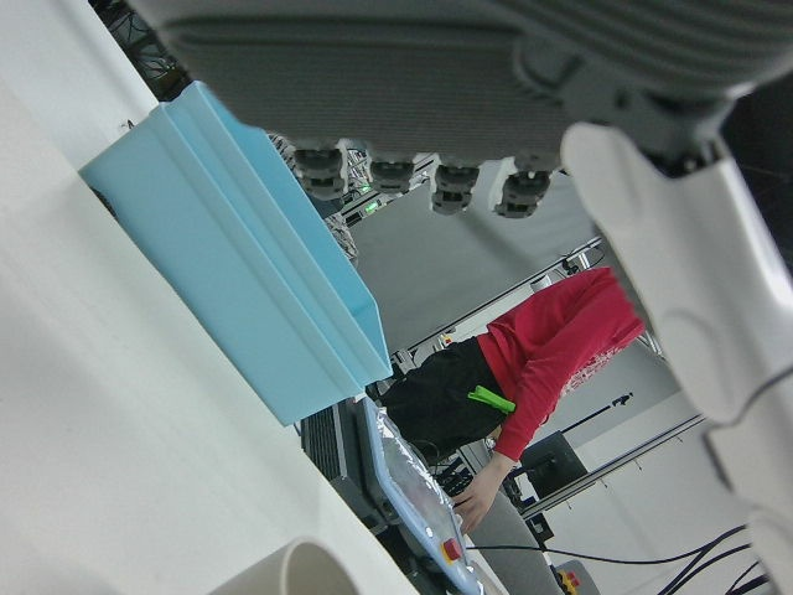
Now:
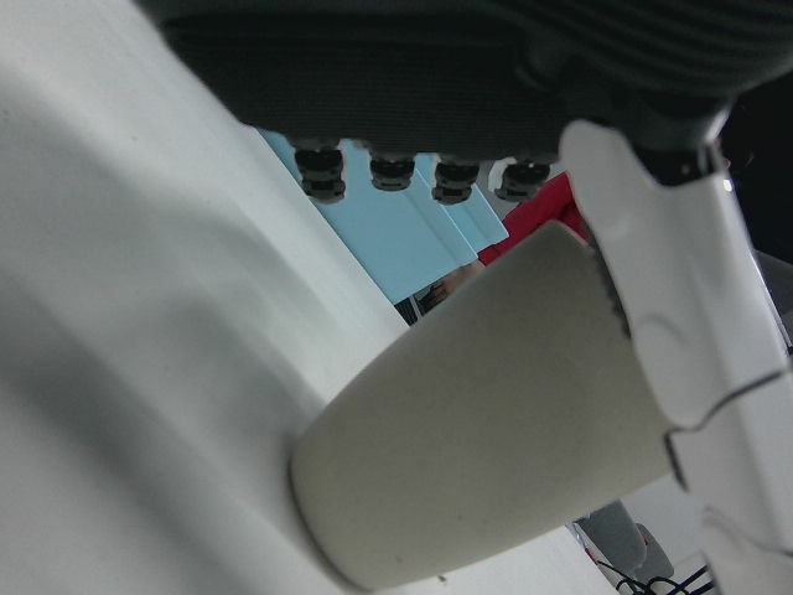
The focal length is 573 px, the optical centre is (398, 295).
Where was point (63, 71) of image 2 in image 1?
out of view
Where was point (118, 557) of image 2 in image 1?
out of view
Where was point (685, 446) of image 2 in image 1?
on the gripper
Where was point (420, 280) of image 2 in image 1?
[310, 408]
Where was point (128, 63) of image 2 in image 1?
[16, 291]
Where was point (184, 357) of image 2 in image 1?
out of view
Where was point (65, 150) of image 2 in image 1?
out of view
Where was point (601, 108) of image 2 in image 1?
on the gripper
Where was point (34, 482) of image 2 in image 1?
out of view
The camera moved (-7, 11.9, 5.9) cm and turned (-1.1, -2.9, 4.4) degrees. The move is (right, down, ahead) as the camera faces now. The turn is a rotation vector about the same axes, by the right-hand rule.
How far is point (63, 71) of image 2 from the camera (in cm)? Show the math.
Same point in image 1: out of view, so can't triangulate
Estimated depth ≈ 20.6 cm
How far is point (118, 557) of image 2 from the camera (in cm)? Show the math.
Same point in image 1: out of view, so can't triangulate
Estimated depth ≈ 10.2 cm
